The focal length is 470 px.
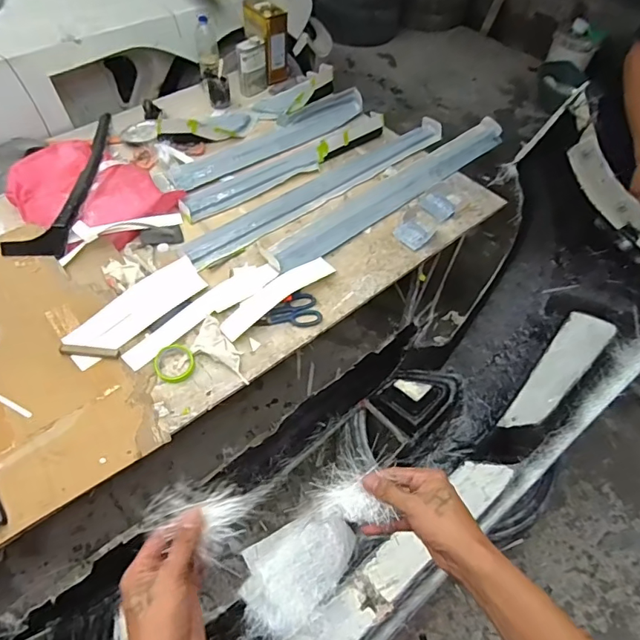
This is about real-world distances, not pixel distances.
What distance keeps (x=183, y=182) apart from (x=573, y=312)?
115.3 cm

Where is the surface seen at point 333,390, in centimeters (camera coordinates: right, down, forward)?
(3.9, 20.0, 132.9)

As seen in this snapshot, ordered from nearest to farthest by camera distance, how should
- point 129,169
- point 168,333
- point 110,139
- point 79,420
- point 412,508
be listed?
1. point 412,508
2. point 79,420
3. point 168,333
4. point 129,169
5. point 110,139

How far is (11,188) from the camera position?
52.68 inches

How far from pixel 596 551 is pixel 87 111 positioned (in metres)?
2.267

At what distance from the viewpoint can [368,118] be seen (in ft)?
5.392

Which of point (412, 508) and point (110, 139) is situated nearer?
point (412, 508)

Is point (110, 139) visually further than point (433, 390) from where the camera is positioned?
Yes

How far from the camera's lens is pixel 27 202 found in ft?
4.381

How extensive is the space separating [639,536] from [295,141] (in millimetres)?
1661

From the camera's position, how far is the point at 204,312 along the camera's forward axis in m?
1.175

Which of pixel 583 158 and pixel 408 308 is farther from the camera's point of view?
pixel 408 308

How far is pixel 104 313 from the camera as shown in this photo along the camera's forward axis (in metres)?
1.146

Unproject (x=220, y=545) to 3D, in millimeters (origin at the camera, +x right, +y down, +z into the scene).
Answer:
(-97, 219, 458)

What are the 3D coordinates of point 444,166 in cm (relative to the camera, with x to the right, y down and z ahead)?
(40.8, -50.3, 154.3)

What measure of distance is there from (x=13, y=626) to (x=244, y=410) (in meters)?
0.804

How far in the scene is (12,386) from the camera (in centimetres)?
103.5

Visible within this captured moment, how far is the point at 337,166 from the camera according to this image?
5.074 ft

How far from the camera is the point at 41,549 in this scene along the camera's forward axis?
131.4 centimetres

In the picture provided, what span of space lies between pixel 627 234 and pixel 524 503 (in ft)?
2.364

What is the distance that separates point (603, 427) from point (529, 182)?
1.002 metres

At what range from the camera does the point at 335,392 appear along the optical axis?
52.46 inches

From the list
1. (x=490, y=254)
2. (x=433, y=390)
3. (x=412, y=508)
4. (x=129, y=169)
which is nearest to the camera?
(x=412, y=508)
